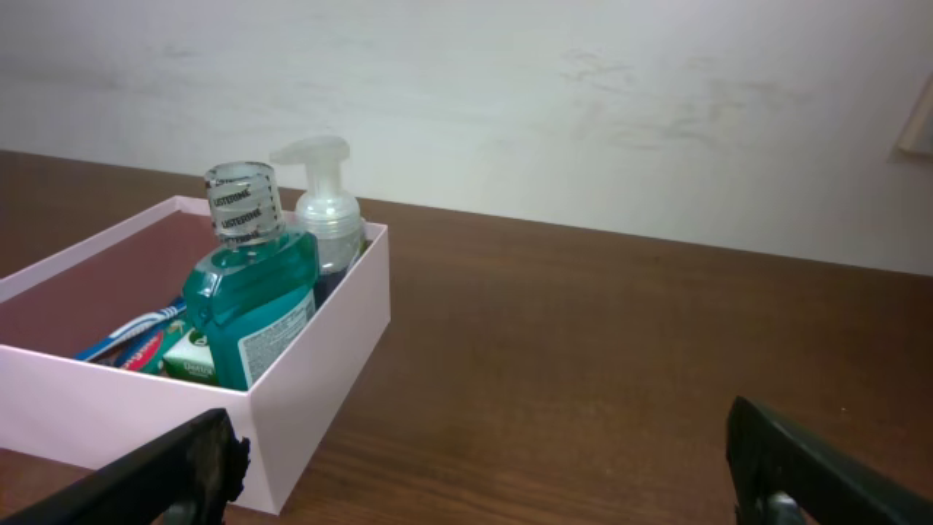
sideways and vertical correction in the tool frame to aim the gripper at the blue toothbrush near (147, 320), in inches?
left 9.6, down 4.7
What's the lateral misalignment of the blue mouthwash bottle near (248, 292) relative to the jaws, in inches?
left 4.2
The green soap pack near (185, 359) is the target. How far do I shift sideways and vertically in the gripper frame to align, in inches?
left 7.6, down 5.0
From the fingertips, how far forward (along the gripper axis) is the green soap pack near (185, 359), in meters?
0.196
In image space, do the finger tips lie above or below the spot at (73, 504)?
above
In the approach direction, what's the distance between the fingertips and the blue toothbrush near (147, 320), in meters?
0.236
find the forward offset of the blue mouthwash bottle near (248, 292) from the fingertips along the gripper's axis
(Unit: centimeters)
13.5
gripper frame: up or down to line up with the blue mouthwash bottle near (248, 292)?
down
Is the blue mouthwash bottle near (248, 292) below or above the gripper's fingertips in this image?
above
